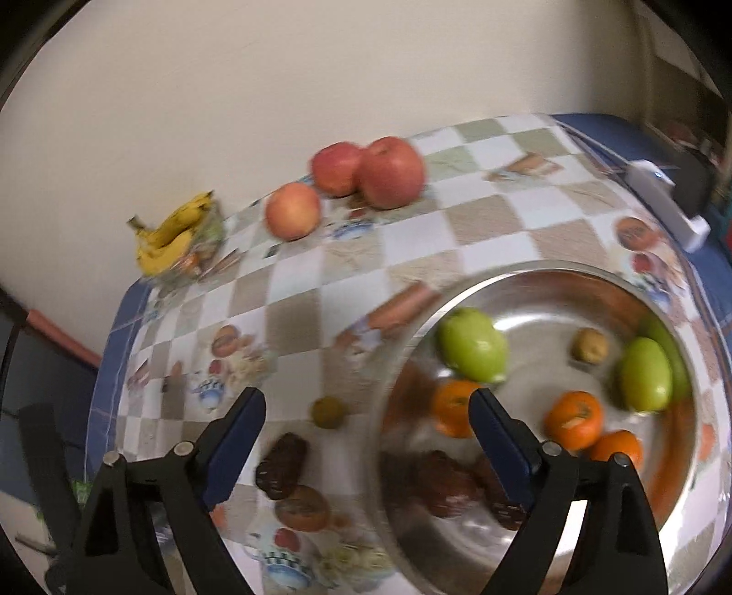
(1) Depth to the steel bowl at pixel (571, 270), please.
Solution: 153 millimetres
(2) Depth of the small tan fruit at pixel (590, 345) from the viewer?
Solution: 138 millimetres
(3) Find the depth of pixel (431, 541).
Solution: 127 millimetres
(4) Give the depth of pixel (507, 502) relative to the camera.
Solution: 111 millimetres
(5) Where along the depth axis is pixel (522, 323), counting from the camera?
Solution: 179 millimetres
